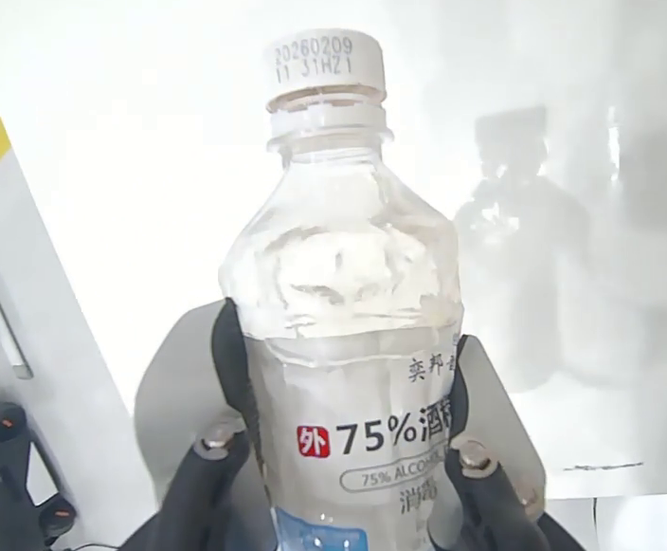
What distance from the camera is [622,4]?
0.172 metres

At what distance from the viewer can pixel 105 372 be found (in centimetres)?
141.6

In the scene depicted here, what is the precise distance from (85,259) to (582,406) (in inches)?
13.10

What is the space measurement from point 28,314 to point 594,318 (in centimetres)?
176.7

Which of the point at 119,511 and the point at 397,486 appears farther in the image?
the point at 119,511

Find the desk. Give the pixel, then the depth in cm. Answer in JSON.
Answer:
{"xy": [190, 33], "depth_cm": 25.3}

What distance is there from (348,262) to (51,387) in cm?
184.3

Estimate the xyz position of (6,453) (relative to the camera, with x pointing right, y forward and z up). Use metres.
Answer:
(-1.203, 1.582, -0.642)

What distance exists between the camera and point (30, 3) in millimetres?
302

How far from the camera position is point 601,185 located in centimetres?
18.8

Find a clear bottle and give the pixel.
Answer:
[342, 334]

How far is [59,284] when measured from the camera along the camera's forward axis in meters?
1.412

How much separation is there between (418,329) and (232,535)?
5.7cm

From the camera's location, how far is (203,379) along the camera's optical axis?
0.098 meters

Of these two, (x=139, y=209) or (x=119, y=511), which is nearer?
(x=139, y=209)

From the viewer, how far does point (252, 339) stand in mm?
109

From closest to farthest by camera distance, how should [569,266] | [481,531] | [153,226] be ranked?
[481,531], [569,266], [153,226]

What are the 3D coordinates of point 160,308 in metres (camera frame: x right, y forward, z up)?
(-0.116, 0.309, -0.022)

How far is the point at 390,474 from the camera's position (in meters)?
0.103
